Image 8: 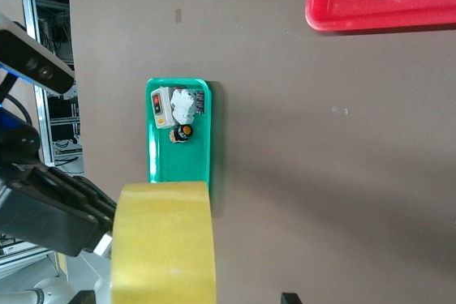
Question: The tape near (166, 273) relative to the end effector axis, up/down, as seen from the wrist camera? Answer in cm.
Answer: 1.8 centimetres up relative to the gripper axis.

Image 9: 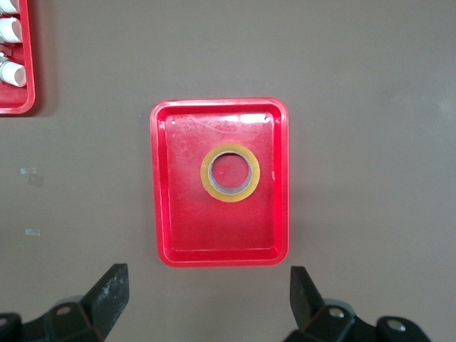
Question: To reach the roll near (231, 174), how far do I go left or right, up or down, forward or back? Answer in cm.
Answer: Go 1.7 centimetres to the right, 0.8 centimetres up and 41.0 centimetres forward.

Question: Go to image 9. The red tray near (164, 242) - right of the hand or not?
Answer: Nope.

